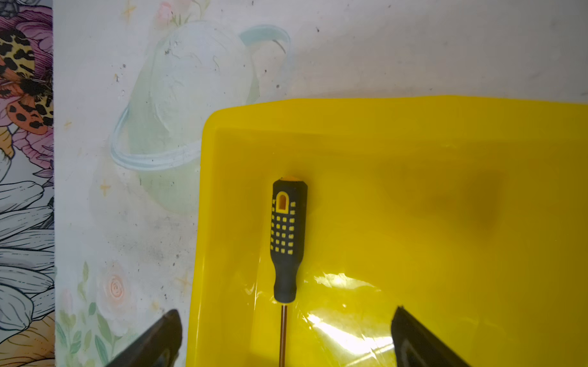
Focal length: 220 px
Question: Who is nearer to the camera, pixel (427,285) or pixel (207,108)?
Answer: pixel (427,285)

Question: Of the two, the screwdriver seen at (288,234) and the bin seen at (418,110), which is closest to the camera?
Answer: the bin

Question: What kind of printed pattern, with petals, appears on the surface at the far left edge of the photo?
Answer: Floral

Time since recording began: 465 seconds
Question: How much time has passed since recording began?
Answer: 465 seconds

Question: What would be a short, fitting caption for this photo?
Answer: Screwdriver in a yellow bin

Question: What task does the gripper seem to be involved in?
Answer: Picking up or placing a screwdriver

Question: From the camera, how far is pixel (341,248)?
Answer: 17.4 cm

